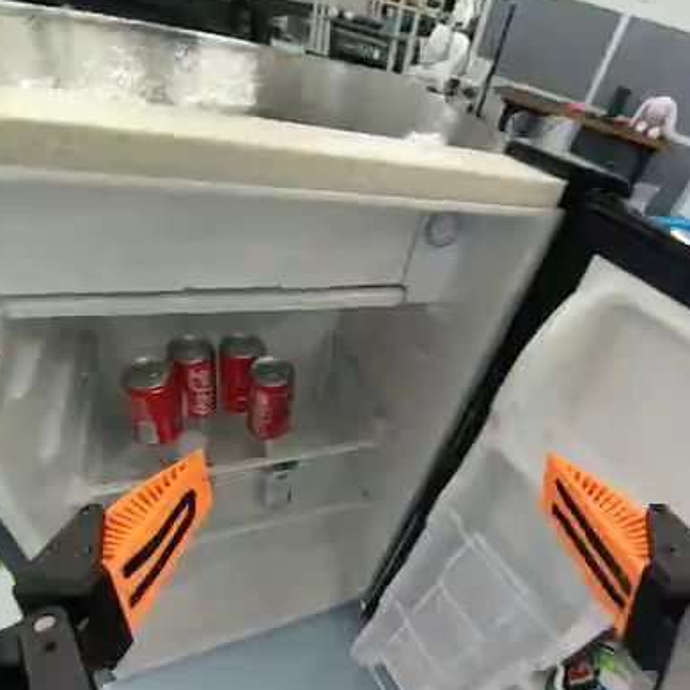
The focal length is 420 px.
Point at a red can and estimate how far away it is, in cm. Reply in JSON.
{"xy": [242, 350], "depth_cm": 54.3}
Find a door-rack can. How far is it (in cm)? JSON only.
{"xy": [151, 389], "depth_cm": 46.9}
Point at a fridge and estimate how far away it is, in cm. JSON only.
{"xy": [13, 238], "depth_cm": 27.3}
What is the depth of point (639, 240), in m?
0.281
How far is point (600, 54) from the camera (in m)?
2.517
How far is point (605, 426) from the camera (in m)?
0.327
